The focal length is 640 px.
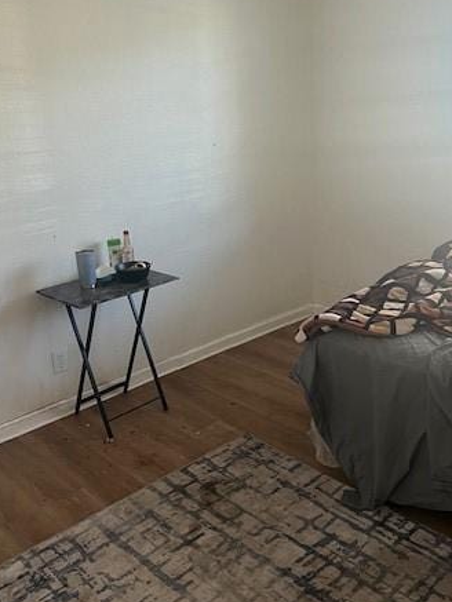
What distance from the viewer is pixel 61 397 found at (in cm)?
321

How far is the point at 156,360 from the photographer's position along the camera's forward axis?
3601mm

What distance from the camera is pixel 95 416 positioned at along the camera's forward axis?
3.21 meters

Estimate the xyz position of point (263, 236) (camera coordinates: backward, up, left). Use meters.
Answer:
(-3.97, 0.40, -0.24)

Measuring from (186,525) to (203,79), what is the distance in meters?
2.23

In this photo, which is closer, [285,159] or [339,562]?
[339,562]

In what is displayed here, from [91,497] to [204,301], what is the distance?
144 centimetres

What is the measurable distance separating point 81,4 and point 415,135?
6.31ft

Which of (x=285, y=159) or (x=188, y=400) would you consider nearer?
(x=188, y=400)

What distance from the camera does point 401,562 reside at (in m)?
2.20

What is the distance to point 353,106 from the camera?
3.82m

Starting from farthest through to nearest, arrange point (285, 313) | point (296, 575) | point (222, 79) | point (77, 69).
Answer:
point (285, 313), point (222, 79), point (77, 69), point (296, 575)

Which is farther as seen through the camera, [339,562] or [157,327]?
[157,327]

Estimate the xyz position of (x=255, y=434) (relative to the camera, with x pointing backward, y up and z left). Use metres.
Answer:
(-2.99, -0.60, -0.14)

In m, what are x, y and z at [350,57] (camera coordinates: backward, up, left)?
(-3.74, 1.46, -0.75)

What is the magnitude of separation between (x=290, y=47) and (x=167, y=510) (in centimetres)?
272

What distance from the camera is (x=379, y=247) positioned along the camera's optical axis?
391 centimetres

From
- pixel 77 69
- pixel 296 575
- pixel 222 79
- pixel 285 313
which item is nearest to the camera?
pixel 296 575

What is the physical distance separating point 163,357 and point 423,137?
6.26 ft

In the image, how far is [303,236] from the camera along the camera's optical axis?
4.23 meters

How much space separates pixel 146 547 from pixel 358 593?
2.39ft

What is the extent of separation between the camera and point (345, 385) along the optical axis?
8.11 feet

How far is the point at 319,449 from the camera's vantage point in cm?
272
